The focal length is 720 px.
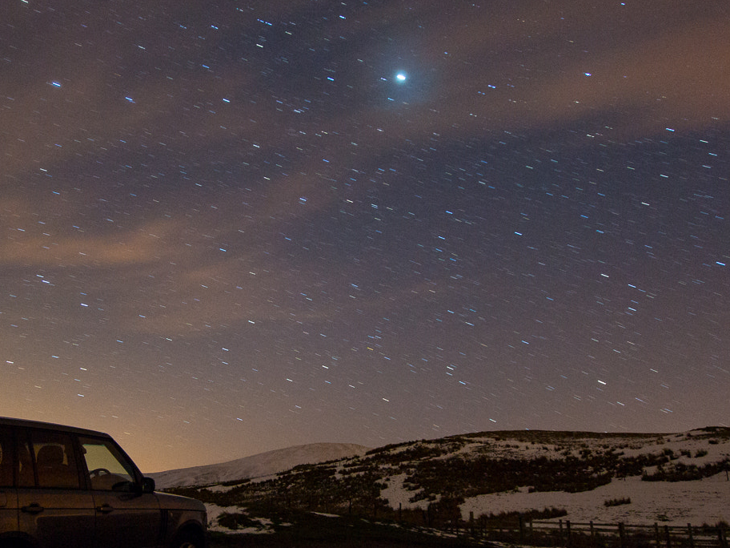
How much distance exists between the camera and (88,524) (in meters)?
6.75

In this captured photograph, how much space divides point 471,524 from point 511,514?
16.0m

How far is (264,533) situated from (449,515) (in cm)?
2699

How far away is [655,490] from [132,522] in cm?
5144

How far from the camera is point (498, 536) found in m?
26.7

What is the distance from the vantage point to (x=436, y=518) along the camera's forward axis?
35.0 metres

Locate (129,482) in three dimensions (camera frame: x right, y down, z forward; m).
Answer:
(-2.68, 2.35, 7.72)

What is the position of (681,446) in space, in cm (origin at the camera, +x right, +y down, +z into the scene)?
(3172, 1792, 7816)

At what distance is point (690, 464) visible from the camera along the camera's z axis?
6469 cm

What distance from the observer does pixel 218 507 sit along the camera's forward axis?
908 inches

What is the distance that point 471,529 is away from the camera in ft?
97.5

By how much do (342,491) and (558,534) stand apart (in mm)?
45119

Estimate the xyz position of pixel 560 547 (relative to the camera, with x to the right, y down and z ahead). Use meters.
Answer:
(6.22, 9.01, 24.24)

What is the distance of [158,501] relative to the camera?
803cm

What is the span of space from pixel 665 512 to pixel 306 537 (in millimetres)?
32887

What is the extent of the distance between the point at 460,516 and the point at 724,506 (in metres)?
14.6

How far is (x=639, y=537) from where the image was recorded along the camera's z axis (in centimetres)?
2773

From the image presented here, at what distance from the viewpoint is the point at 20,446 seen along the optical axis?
6341mm
